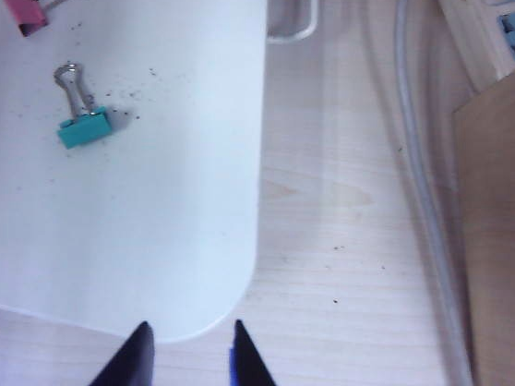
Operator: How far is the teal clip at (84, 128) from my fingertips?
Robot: Around 15.4 cm
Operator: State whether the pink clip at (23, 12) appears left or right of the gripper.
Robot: Left
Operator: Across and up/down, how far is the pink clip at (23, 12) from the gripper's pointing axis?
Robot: Left 11.5 cm / up 2.9 cm
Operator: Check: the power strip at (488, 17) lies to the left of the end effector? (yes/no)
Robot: No
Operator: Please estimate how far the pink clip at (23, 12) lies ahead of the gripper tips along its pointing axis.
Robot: Around 18.4 cm
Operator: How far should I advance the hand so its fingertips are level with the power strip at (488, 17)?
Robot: Around 23.6 cm
